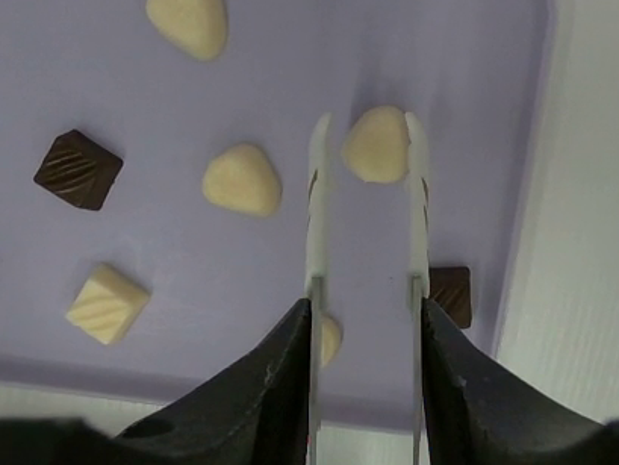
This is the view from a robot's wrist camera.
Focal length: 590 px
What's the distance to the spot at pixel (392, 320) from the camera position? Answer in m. 0.272 meters.
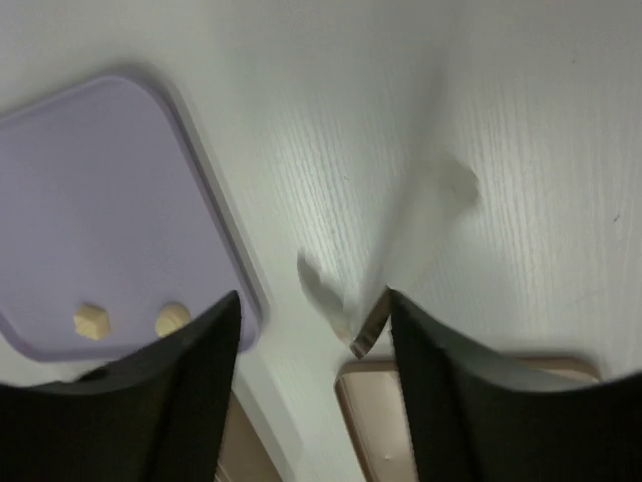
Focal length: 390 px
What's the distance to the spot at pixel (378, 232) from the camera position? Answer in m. 0.250 meters.
